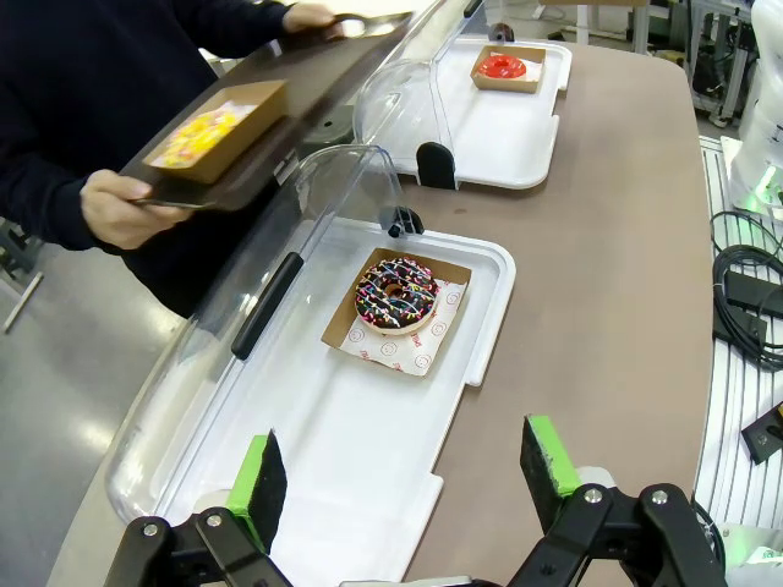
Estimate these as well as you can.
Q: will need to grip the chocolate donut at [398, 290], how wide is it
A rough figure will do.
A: 9 cm
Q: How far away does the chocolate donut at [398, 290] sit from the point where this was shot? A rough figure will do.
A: 50 cm
